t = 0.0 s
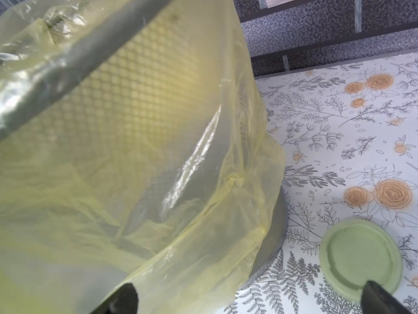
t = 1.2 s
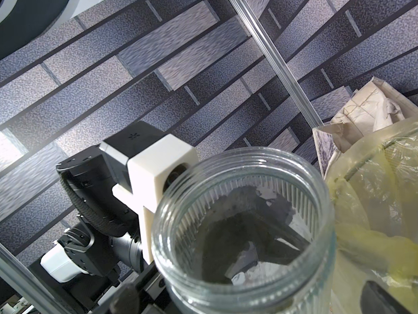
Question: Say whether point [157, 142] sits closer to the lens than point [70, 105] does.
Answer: yes

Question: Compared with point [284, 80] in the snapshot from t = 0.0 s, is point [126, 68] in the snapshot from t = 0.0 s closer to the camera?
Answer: yes

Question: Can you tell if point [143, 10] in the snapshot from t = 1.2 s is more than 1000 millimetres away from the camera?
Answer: no

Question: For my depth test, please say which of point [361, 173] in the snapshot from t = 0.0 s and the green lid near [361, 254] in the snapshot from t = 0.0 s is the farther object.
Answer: point [361, 173] in the snapshot from t = 0.0 s

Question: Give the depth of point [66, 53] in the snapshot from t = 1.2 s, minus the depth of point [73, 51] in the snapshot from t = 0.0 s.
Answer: 667 millimetres

